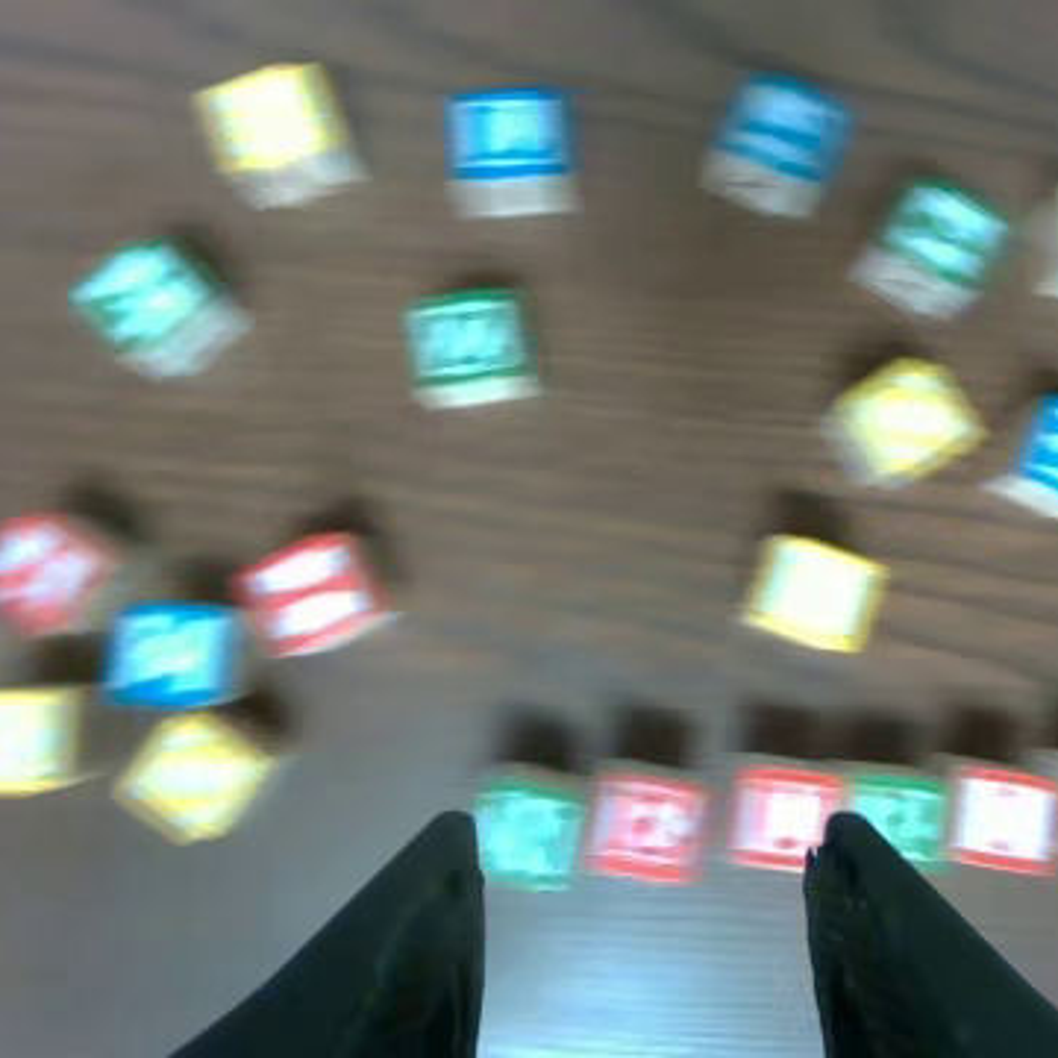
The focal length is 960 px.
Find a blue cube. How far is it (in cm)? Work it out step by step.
Location: (177, 642)
Opposite edges: (110, 656), (239, 656)
Size in pixels = 239 - 110 = 129 px
True size ≈ 3.9 cm
Depth = focal length * true size / size in pixels = 960 * 3.9 / 129 = 29.0 cm
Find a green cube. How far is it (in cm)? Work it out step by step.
Location: (471, 351)
Opposite edges: (413, 354), (527, 340)
Size in pixels = sqrt((527 - 413)^2 + (354 - 340)^2) = 115 px
True size ≈ 3.7 cm
Depth = focal length * true size / size in pixels = 960 * 3.7 / 115 = 30.9 cm
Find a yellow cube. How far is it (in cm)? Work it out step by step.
Location: (818, 589)
Opposite edges: (799, 643), (830, 548)
Size in pixels = sqrt((830 - 799)^2 + (643 - 548)^2) = 100 px
True size ≈ 3.2 cm
Depth = focal length * true size / size in pixels = 960 * 3.2 / 100 = 30.7 cm
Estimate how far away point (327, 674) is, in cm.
32.6
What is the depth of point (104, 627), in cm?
32.3
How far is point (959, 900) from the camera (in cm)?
32.6
